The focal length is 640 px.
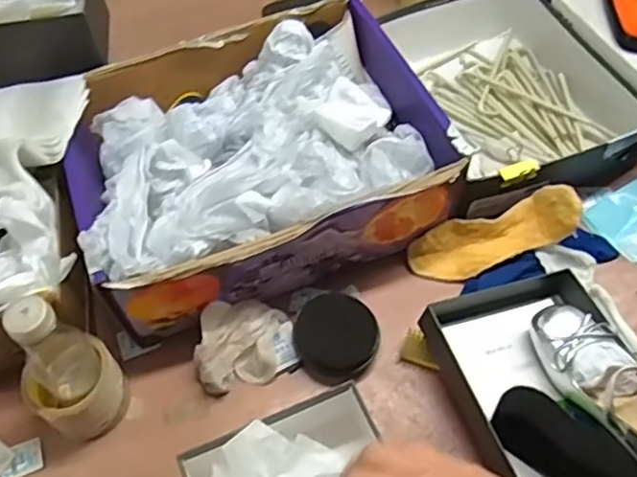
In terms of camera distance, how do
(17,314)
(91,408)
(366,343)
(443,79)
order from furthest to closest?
(443,79), (366,343), (91,408), (17,314)

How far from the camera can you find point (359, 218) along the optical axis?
0.665m

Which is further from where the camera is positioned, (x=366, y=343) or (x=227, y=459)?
(x=366, y=343)

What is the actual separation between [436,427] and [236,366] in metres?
0.221

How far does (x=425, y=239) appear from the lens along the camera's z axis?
2.466ft

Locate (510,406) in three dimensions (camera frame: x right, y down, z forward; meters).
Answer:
(0.174, 0.153, 0.591)

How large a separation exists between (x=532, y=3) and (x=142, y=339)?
686mm

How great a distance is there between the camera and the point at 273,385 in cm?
69.0

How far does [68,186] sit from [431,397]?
0.449 m

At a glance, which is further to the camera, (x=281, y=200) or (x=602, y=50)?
(x=602, y=50)

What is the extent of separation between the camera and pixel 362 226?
2.250 feet

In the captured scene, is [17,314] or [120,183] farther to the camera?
[120,183]

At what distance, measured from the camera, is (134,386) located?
70.2cm

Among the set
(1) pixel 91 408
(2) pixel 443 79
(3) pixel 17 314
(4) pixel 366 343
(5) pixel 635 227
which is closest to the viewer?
(3) pixel 17 314

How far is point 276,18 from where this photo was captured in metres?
0.805

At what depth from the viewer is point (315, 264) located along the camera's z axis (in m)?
0.720

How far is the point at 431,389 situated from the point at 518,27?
1.833 feet

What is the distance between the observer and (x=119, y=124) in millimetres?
744

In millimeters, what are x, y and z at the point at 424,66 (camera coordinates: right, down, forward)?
(154, -251, 939)

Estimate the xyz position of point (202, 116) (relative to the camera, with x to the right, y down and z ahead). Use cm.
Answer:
(-13.3, -14.1, 73.0)

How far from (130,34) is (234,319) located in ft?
2.374

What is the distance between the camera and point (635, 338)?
2.318 ft

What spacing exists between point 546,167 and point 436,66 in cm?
22.8
